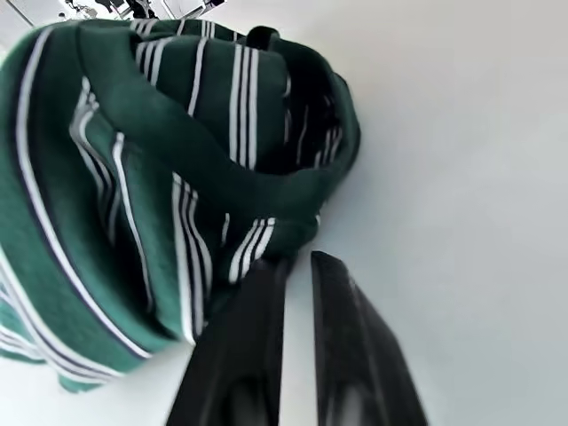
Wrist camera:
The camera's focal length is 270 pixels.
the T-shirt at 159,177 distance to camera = 8 cm.
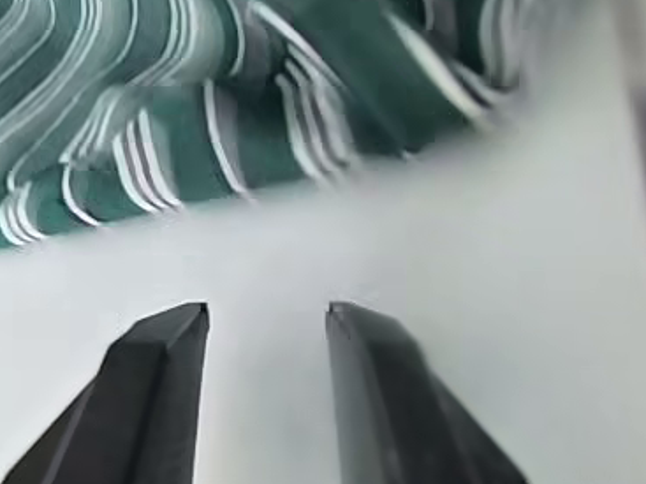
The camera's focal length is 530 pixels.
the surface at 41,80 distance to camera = 17 cm.
